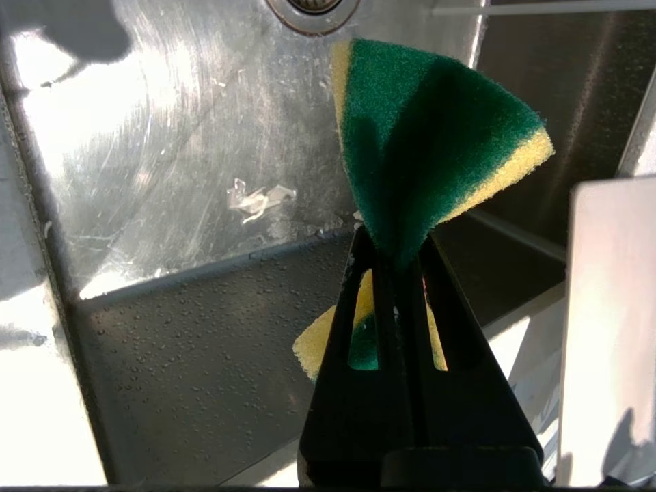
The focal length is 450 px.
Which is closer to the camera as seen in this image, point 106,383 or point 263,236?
point 106,383

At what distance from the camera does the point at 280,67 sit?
39.6 cm

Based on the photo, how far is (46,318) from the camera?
146 millimetres

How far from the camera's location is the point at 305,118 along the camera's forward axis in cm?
42.9

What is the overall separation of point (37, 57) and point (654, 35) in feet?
1.631

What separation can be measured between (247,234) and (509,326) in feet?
0.847

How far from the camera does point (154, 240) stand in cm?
38.6

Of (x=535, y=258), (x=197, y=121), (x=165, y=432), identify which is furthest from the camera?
(x=535, y=258)

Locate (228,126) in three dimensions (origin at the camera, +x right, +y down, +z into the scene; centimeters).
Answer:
(-8.3, -10.2, 38.7)

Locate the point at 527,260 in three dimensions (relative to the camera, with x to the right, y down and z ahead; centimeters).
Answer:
(22.6, 1.7, 49.0)

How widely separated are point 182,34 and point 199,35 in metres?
0.013

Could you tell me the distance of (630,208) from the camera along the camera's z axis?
40.9 cm

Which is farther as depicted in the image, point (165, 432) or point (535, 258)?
point (535, 258)

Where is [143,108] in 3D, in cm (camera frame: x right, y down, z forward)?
(-13.7, -10.3, 34.4)

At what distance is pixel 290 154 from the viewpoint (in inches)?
17.07

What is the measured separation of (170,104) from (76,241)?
12.7cm

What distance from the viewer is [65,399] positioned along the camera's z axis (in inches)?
6.37

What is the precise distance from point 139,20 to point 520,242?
444 millimetres

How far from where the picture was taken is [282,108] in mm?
411

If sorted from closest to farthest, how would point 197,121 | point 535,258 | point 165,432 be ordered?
point 165,432, point 197,121, point 535,258

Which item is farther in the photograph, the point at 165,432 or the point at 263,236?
the point at 263,236

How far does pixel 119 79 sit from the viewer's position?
328mm

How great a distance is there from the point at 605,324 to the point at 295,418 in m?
0.313
